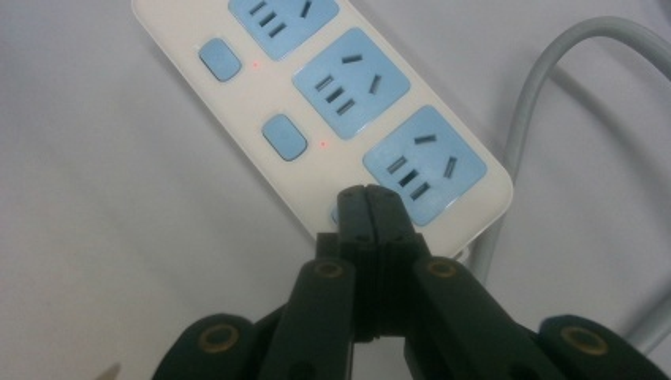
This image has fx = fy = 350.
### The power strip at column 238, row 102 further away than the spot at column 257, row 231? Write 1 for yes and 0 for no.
0

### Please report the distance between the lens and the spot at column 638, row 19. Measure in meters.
0.160 meters.

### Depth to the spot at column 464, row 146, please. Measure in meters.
0.127 meters.

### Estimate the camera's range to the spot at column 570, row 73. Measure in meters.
0.159 meters.

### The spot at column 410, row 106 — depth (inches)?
5.1 inches.

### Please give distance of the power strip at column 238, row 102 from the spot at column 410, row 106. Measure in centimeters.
6.7 centimeters.

